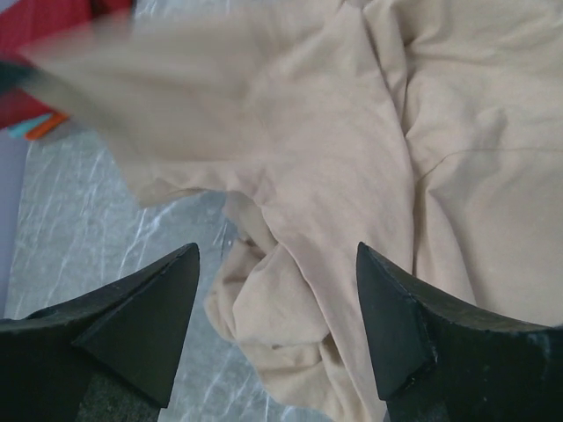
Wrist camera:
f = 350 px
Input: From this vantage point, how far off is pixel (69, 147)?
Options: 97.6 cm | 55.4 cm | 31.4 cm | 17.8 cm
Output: 55.4 cm
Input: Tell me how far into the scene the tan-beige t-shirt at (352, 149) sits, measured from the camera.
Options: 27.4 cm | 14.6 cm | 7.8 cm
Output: 27.4 cm
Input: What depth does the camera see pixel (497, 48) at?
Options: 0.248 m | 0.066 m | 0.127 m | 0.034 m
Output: 0.248 m
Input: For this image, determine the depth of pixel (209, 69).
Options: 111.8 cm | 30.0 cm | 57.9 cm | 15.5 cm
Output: 30.0 cm
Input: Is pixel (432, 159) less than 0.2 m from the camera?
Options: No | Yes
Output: No
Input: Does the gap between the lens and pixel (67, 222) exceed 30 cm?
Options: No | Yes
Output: Yes
